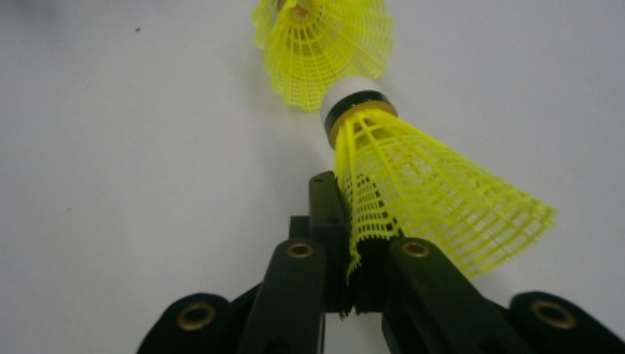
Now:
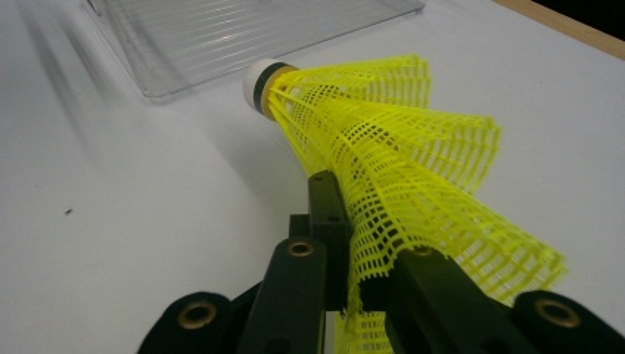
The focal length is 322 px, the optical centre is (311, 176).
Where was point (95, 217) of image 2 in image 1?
[155, 35]
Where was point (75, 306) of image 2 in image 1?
[140, 77]
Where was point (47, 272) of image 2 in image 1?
[124, 59]
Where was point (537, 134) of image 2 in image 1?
[515, 32]
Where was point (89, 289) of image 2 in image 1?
[148, 71]
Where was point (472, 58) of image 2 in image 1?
out of view
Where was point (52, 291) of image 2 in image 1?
[127, 68]
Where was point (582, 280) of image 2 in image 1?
[500, 124]
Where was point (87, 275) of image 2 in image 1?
[148, 64]
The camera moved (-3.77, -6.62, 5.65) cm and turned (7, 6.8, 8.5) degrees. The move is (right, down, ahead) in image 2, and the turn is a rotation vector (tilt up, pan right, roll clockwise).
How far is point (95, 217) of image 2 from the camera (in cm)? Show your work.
In image 1: (155, 35)
Lens distortion: small
With the camera's turn undone = (155, 35) rotated by (-7, -6.8, -8.5) degrees = (95, 99)
Shift in y = 99 - 217 = -118 px
Pixels from centre = 99 - 176 = -77 px
Depth = (focal length * move down - pixels from centre * move ahead) / shift = (322 * (-6.62) - (-77) * 5.65) / (-118) = (-2131.64 - (-435.05)) / (-118) = -1696.59 / (-118) = 14.4 cm
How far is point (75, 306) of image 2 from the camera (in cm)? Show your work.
In image 1: (140, 77)
Lens distortion: small
With the camera's turn undone = (140, 77) rotated by (-7, -6.8, -8.5) degrees = (82, 143)
Shift in y = 143 - 306 = -163 px
Pixels from centre = 143 - 176 = -33 px
Depth = (focal length * move down - pixels from centre * move ahead) / shift = (322 * (-6.62) - (-33) * 5.65) / (-163) = (-2131.64 - (-186.45)) / (-163) = -1945.19 / (-163) = 11.9 cm
